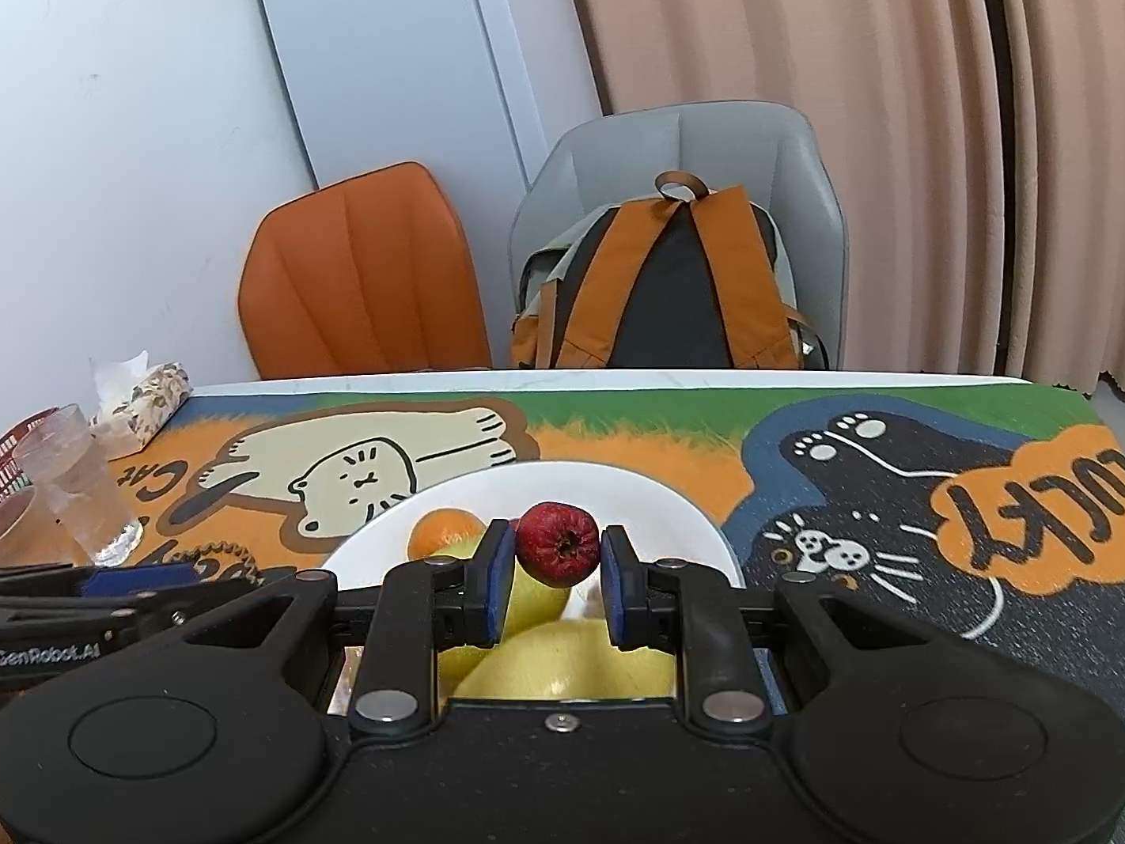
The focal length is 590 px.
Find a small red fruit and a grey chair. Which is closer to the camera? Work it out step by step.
Small red fruit: pixel (558, 543), depth ≈ 13.4 cm
Grey chair: pixel (703, 141), depth ≈ 72.7 cm
Depths: 13.4 < 72.7
Closer: small red fruit
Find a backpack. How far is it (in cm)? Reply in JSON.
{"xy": [664, 284], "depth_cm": 65.5}
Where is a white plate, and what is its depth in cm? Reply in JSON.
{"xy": [672, 497], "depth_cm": 26.3}
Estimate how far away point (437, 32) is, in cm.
90.2
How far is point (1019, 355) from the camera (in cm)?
120.9
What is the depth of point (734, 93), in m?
1.216
